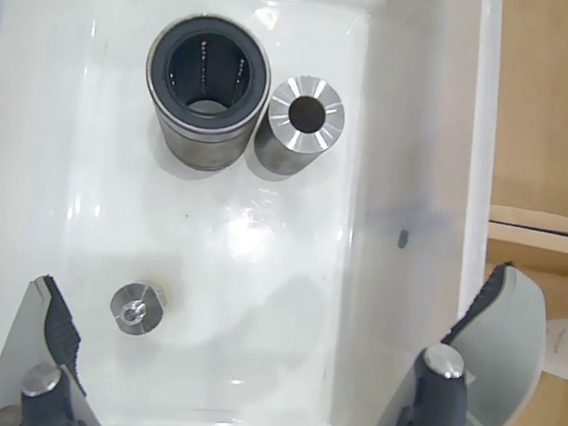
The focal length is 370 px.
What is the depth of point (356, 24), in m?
0.231
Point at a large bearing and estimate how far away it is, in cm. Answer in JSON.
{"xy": [208, 73], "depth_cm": 18.4}
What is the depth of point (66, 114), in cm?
20.8
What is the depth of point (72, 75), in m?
0.208
